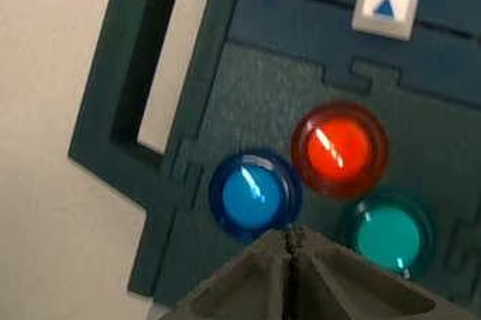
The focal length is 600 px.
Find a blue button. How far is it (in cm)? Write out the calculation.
Position in the image: (253, 192)
Opposite edges: (226, 179), (276, 213)
Size in the image = √((276 - 226)² + (213 - 179)²) = 60 px
Physical size ≈ 2.1 cm
Depth = focal length × physical size / size in the image = 600 × 2.1 / 60 = 21.0 cm
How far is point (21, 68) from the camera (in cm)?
32.5
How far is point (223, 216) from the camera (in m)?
0.209
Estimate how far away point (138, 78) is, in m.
0.228
